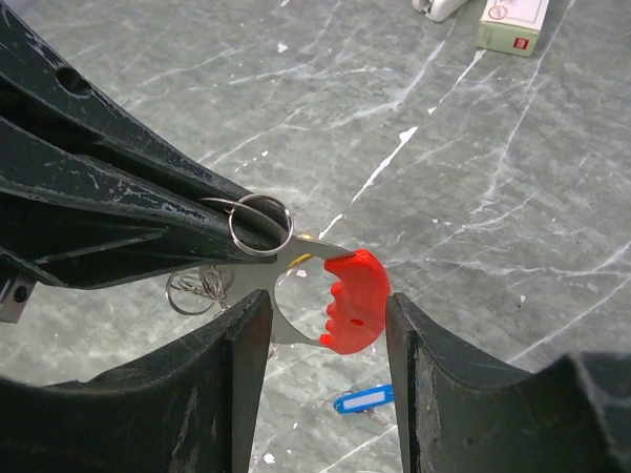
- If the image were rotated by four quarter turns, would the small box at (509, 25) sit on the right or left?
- Right.
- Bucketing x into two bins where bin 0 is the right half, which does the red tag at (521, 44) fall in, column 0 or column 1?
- Column 0.
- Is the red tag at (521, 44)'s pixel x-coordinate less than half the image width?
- No.
